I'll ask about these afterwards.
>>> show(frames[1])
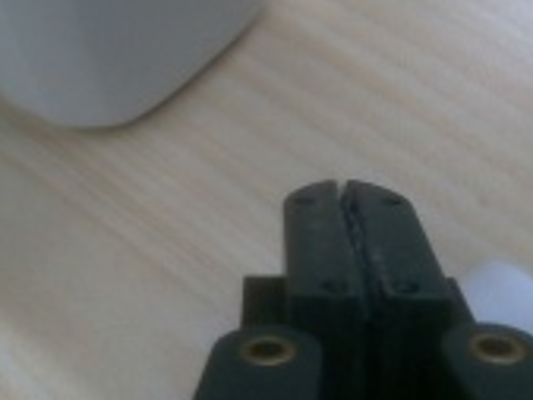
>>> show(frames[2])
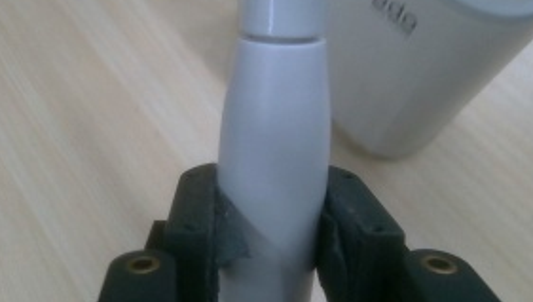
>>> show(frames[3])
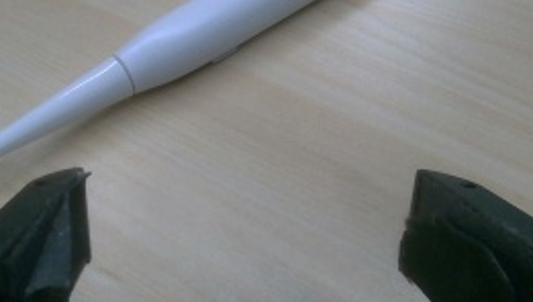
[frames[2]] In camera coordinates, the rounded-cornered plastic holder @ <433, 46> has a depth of 155 millimetres.
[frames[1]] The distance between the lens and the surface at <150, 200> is 141 millimetres.
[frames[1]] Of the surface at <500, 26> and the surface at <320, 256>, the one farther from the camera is the surface at <500, 26>.
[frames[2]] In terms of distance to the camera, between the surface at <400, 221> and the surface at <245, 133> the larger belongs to the surface at <400, 221>.
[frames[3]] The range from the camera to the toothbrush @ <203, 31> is 169 millimetres.
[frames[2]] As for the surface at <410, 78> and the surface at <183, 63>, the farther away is the surface at <183, 63>.
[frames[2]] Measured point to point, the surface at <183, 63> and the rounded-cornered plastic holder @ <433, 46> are 150 millimetres apart.
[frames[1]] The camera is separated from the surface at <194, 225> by 139 millimetres.
